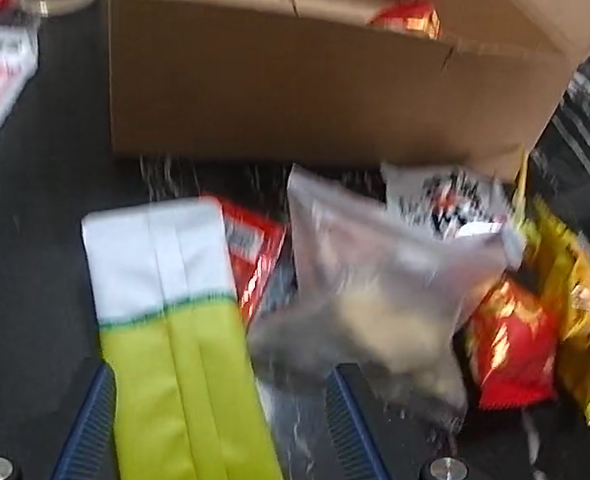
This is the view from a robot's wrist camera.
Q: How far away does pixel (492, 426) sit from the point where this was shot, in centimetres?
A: 18.7 cm
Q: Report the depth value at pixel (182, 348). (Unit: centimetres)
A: 16.1 cm
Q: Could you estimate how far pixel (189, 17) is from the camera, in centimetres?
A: 18.0 cm
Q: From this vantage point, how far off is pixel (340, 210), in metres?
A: 0.178 m
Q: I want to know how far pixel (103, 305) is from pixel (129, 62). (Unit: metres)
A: 0.101 m
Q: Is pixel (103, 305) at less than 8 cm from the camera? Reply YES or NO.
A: NO
